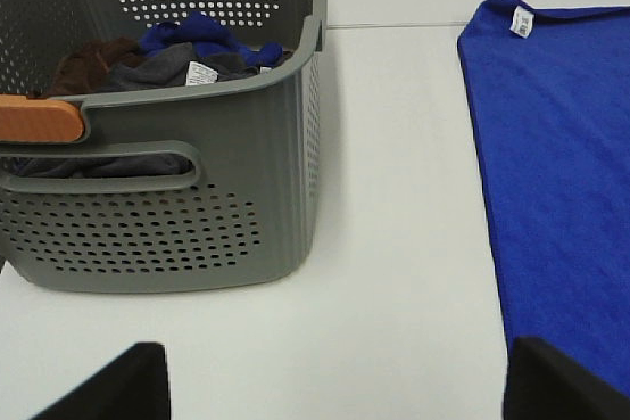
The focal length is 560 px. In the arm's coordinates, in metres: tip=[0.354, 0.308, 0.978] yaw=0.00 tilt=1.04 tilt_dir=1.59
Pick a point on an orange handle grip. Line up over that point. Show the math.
Orange handle grip: at (25, 121)
Going straight down, the gripper lands: below the picture
Error right in the picture ≈ -0.155 m
Error up in the picture ≈ 0.170 m
Picture right, in the arm's axes = (cos(yaw), sin(yaw)) = (cos(0.00), sin(0.00)) = (1.000, 0.000)
Picture up, in the arm's axes = (-sin(yaw), cos(yaw)) = (0.000, 1.000)
Move = error right × picture right + error up × picture up = -0.155 × (1.000, 0.000) + 0.170 × (0.000, 1.000) = (-0.155, 0.170) m
Target = tip + move = (0.354, 0.308) + (-0.155, 0.170) = (0.199, 0.478) m
Distance to move = √((-0.155)² + 0.170²) = 0.230 m
Lined up already (within 0.02 m)? 0.230 ≥ 0.02, so no
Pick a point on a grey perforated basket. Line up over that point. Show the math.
Grey perforated basket: at (237, 202)
Going straight down, the gripper lands: below the picture
Error right in the picture ≈ -0.062 m
Error up in the picture ≈ 0.188 m
Picture right, in the arm's axes = (cos(yaw), sin(yaw)) = (cos(0.00), sin(0.00)) = (1.000, 0.000)
Picture up, in the arm's axes = (-sin(yaw), cos(yaw)) = (0.000, 1.000)
Move = error right × picture right + error up × picture up = -0.062 × (1.000, 0.000) + 0.188 × (0.000, 1.000) = (-0.062, 0.188) m
Target = tip + move = (0.354, 0.308) + (-0.062, 0.188) = (0.292, 0.496) m
Distance to move = √((-0.062)² + 0.188²) = 0.198 m
Lined up already (within 0.02 m)? 0.198 ≥ 0.02, so no
